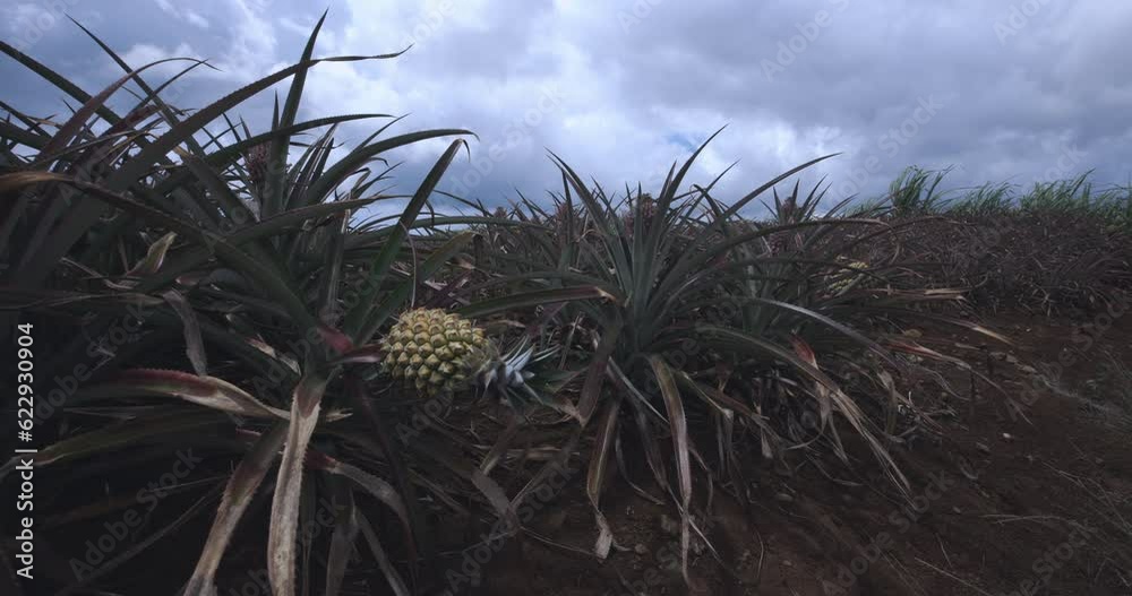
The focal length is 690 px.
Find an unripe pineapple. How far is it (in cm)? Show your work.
Location: (434, 350)
Endpoints: (382, 351), (486, 350)
Span in pixels = sqrt((486 - 382)^2 + (351 - 350)^2) = 104 px
Physical span: about 14.5 cm
Distance from the camera = focal length * physical span / span in pixels = 690 * 14.5 / 104 = 96.2 cm
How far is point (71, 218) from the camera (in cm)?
98.9
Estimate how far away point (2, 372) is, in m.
1.01
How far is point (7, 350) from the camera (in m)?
1.02
